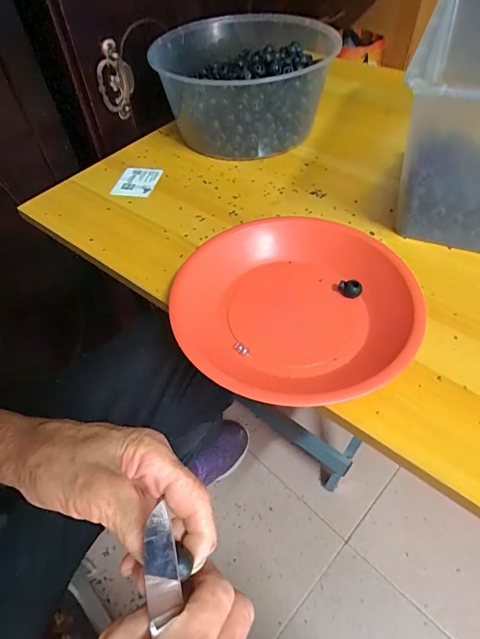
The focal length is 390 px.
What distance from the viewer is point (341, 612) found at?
60.4 cm

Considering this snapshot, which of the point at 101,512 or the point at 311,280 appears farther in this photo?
the point at 311,280

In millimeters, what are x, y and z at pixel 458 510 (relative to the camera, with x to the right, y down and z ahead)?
(380, 333, 684)

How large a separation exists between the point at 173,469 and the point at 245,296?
0.574 ft

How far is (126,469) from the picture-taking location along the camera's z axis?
22.6cm

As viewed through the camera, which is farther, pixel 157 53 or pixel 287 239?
pixel 157 53

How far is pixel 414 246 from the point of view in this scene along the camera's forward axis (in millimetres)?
388

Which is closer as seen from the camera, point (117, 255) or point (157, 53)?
point (117, 255)

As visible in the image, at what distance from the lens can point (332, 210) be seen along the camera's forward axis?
43.4 centimetres

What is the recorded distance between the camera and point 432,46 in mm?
471

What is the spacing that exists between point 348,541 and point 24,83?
2.777ft

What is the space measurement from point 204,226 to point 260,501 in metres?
0.52

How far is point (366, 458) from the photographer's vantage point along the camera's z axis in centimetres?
75.8

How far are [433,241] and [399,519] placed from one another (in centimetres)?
52.6

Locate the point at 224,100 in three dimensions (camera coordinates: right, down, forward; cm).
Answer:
(-1.8, -25.3, 45.4)

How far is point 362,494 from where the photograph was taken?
28.06 inches

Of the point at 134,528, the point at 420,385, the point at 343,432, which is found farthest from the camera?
the point at 343,432

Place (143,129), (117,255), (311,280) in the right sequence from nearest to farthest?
1. (311,280)
2. (117,255)
3. (143,129)

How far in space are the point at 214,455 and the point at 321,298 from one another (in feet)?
1.47

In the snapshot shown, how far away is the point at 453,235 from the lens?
0.38m

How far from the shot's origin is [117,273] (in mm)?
385

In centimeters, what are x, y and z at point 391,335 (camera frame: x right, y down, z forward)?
(11.6, 1.2, 30.3)

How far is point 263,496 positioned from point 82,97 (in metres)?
0.69
